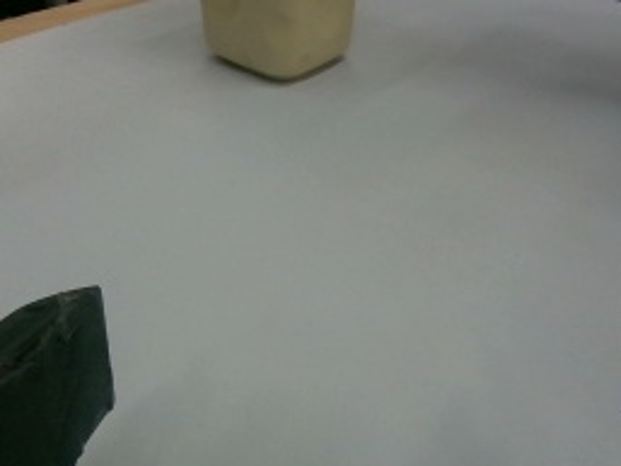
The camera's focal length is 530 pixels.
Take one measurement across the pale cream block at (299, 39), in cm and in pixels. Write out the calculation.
Actual size ≈ 9.3 cm
Edges: (209, 39), (349, 39)
Size in pixels = 349 − 209 = 140 px
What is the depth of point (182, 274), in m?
0.213
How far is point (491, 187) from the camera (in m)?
0.270
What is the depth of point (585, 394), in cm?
18.2
